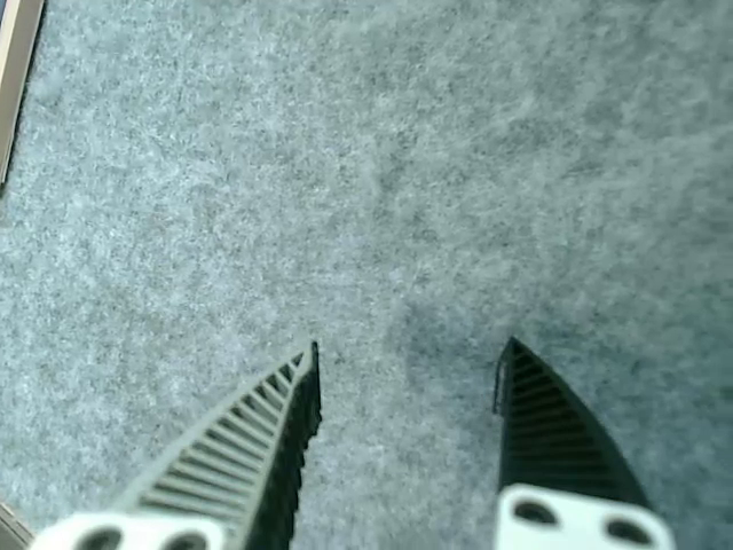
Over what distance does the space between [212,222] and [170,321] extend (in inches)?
1.52

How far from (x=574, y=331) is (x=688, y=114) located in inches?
2.20

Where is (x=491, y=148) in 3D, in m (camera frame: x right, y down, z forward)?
(0.033, -0.034, 0.136)

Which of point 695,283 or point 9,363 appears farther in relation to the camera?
point 9,363

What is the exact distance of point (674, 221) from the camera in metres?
0.12

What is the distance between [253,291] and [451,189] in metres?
0.07

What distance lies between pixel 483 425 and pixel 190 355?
101 millimetres

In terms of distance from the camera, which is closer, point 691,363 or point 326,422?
point 691,363

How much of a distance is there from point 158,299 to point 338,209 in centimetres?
7.8

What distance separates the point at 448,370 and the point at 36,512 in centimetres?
18.3

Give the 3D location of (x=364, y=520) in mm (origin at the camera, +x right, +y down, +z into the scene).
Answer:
(0, 69, 147)

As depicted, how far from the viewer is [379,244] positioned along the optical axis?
0.15 meters

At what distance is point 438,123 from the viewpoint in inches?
5.62

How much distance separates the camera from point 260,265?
0.17 m

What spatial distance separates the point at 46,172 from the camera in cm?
21.4

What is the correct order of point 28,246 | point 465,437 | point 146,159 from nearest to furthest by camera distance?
point 465,437, point 146,159, point 28,246

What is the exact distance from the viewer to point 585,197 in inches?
4.96

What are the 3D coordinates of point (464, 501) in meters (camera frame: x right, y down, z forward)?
(0.026, 0.059, 0.135)

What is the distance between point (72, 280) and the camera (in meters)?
0.20

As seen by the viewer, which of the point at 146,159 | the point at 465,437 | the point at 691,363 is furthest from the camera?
the point at 146,159

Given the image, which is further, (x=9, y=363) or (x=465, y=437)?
(x=9, y=363)

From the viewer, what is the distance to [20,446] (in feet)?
0.70

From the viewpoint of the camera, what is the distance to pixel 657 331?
4.64 inches
